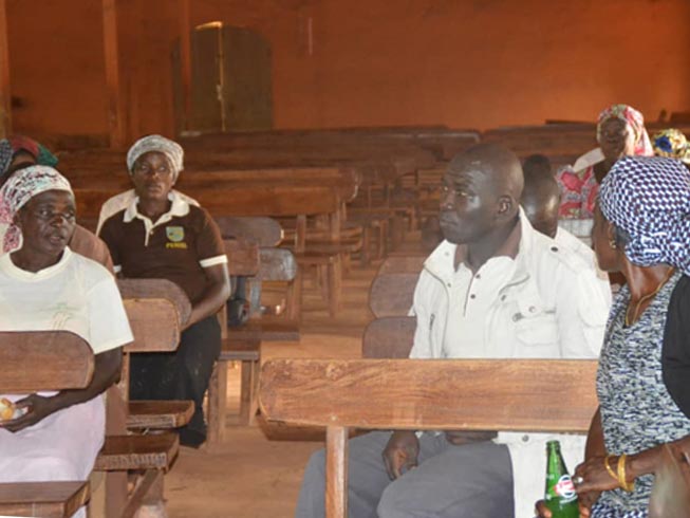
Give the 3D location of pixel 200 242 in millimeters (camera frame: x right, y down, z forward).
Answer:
(-599, -68, 5387)

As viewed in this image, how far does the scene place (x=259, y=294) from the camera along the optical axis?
6.70 metres

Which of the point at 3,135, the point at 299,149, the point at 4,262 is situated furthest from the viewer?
the point at 299,149

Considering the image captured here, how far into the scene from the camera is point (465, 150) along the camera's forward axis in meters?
3.23

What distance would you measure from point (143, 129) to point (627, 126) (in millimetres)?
14312

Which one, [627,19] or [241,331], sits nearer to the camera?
[241,331]

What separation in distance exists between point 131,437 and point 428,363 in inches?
56.0

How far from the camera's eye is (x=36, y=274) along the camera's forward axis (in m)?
3.67

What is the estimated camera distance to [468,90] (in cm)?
2025

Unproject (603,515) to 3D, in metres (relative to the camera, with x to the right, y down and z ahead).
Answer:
(0.50, 0.50, 2.54)

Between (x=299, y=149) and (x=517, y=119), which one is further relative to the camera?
(x=517, y=119)

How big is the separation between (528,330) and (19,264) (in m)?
1.51

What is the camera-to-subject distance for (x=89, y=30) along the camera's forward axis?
1917 cm

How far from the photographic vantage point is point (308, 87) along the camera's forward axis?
20.4 meters

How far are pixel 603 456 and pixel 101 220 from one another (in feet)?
11.7

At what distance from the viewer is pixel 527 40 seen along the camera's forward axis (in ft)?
65.8

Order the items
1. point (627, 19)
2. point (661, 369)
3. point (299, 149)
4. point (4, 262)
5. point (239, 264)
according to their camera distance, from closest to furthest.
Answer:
point (661, 369)
point (4, 262)
point (239, 264)
point (299, 149)
point (627, 19)

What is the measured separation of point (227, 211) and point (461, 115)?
493 inches

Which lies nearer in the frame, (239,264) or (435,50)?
(239,264)

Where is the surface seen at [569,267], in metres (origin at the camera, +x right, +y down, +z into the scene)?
(0.53, 0.02, 3.10)

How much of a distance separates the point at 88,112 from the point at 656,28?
8700mm

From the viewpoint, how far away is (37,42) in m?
19.1

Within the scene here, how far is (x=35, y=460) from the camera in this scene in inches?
134
